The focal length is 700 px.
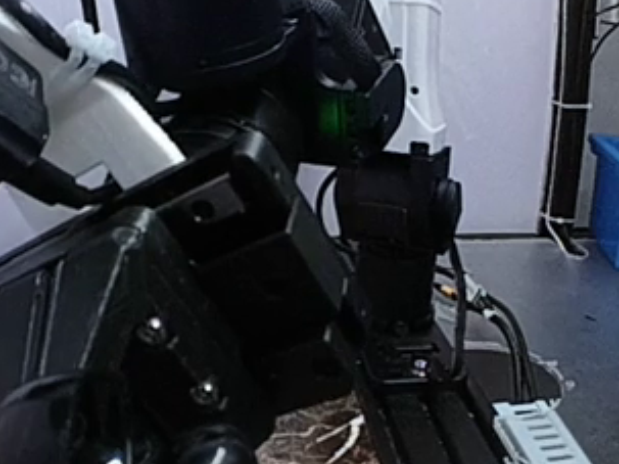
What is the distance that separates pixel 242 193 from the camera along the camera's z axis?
16.2 cm

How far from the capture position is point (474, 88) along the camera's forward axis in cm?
72.9

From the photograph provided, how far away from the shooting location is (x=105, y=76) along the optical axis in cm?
16.1

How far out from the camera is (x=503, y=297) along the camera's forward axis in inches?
24.30

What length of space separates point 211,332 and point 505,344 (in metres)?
0.407

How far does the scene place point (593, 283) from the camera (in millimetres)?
654

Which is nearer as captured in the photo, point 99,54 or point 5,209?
point 99,54

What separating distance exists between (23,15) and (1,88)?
0.020m

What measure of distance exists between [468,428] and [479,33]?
0.442 metres

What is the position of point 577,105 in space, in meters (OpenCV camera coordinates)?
(0.296, -0.136, 0.728)

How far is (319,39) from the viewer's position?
264 millimetres

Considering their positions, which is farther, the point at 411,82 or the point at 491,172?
the point at 491,172

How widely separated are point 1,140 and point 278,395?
92mm

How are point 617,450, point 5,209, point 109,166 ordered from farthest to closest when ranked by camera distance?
point 5,209 > point 617,450 > point 109,166

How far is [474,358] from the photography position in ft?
1.675

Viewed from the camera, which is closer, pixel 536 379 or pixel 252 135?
pixel 252 135

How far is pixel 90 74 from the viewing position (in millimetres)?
158

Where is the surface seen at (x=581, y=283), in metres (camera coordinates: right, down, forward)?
(0.267, 0.049, 0.653)

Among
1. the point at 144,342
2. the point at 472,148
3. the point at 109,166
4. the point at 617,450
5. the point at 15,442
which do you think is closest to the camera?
the point at 15,442

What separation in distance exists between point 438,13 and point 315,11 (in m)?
0.219

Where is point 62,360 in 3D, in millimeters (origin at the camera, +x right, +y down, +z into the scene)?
(-49, 26, 132)

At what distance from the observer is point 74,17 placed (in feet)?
2.123
